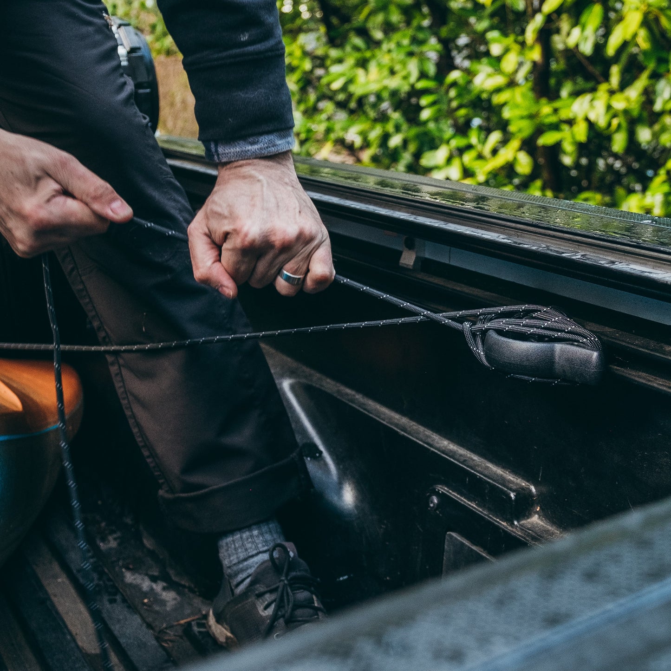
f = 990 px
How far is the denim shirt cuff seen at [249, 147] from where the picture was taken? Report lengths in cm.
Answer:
109 cm
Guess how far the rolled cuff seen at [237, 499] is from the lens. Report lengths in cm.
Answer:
119 cm
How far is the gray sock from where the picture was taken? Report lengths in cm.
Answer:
119 cm
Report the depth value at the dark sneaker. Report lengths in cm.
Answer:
113 cm
